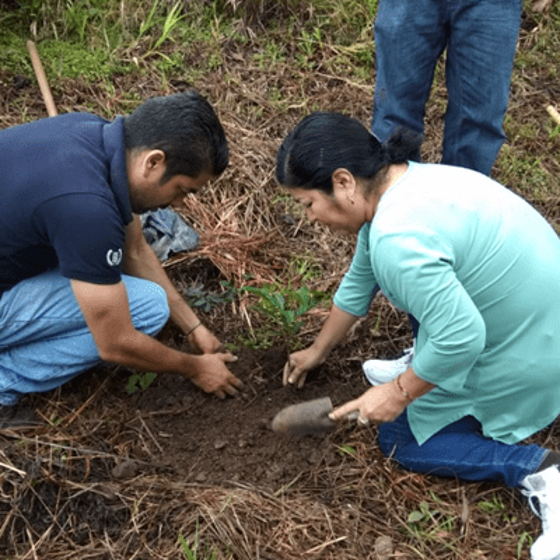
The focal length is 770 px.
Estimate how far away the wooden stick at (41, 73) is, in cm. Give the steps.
Endpoints: (28, 39), (53, 116)
True size ≈ 41.8 cm
Apparent size = sqrt((53 - 28)^2 + (116 - 39)^2) = 81 px
Depth = focal length * true size / apparent size = 770 * 41.8 / 81 = 397.4 cm
